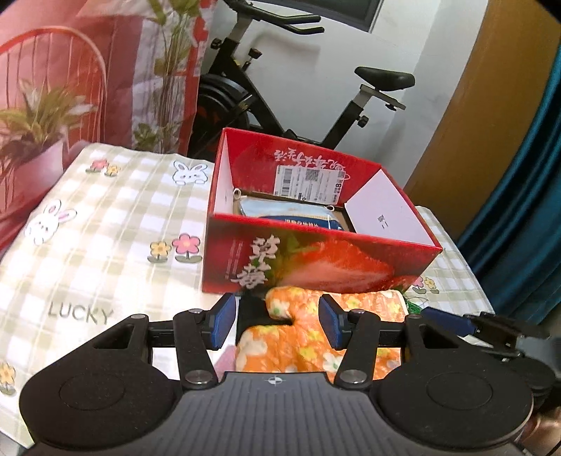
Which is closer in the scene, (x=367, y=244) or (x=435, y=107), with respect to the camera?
(x=367, y=244)

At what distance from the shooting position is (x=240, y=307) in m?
0.301

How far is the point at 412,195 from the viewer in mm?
808

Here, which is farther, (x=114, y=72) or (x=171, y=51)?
(x=171, y=51)

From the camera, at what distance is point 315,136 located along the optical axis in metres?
1.335

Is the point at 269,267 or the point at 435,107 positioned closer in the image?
the point at 269,267

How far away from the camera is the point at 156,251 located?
346mm

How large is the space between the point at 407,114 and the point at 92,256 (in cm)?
128.9

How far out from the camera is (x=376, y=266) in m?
0.315

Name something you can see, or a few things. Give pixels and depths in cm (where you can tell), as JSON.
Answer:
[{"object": "exercise bike", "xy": [346, 123], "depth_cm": 99.8}, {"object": "teal curtain", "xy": [526, 210]}, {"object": "red printed backdrop", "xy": [70, 88]}, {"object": "orange floral oven mitt", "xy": [309, 337], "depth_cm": 25.0}, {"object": "red strawberry box", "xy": [316, 267], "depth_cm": 30.2}]

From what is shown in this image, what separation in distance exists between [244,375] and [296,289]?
0.794 ft

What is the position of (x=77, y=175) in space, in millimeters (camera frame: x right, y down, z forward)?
(-398, -125, 401)

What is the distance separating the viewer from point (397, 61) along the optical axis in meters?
0.992

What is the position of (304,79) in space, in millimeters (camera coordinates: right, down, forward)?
(140, -805, 1150)

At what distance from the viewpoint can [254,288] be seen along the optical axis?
1.051 ft

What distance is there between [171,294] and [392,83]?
3.268 feet

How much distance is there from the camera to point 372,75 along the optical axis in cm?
83.0

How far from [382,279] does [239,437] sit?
335 millimetres
